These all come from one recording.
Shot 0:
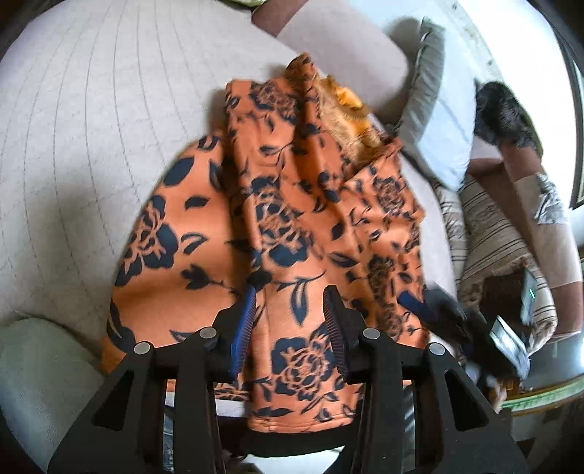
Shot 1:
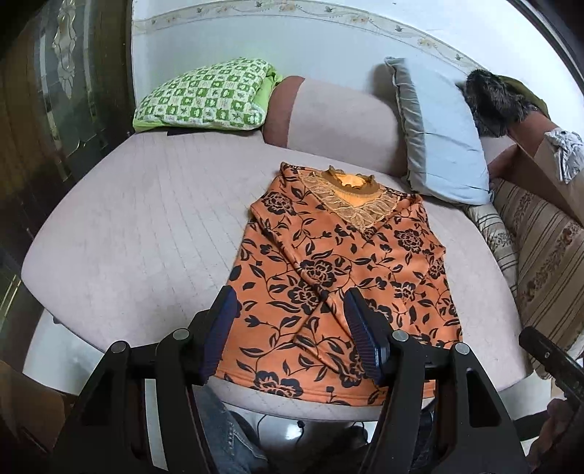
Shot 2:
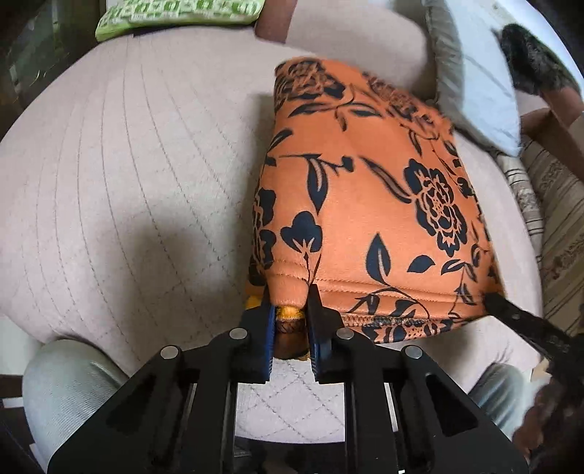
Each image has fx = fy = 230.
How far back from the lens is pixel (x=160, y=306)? Depth: 14.0 cm.
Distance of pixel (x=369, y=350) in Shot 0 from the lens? Estimated at 6.8 cm.
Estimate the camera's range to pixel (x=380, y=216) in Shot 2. Roughly 14.3 cm.
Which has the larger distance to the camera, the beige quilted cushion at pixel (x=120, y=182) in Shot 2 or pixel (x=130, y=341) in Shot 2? The farther one is the beige quilted cushion at pixel (x=120, y=182) in Shot 2.
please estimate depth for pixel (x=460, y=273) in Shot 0 Somewhere near 56.7 cm.
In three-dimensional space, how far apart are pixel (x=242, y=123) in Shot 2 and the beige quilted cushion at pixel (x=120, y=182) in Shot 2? roughly 14.8 cm
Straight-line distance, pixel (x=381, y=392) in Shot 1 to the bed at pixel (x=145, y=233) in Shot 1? ~49.8 cm
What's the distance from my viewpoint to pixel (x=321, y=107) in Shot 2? Pixel (x=321, y=107) in Shot 2 sits about 16.1 cm away.
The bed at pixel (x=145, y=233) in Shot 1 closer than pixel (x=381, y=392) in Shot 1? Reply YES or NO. NO
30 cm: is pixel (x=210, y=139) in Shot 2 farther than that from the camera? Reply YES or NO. NO
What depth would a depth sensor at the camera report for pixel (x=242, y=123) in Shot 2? It's 23.2 cm away.
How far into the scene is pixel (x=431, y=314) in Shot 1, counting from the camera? Pixel (x=431, y=314) in Shot 1 sits about 34.1 cm away.
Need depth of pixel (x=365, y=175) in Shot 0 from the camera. The camera is 31.7 cm from pixel (x=365, y=175) in Shot 0.
